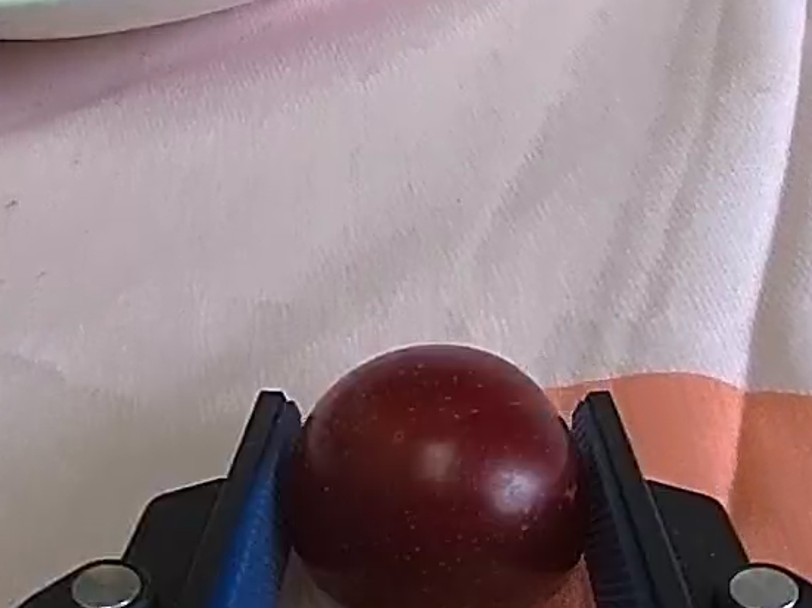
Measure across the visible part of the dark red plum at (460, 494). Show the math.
Physical size ≈ 3.5 cm
Edges: (289, 494), (578, 494)
Size in the image = 578 − 289 = 289 px
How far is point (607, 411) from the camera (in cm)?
11.2
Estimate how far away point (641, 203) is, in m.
0.160
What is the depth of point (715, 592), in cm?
7.9
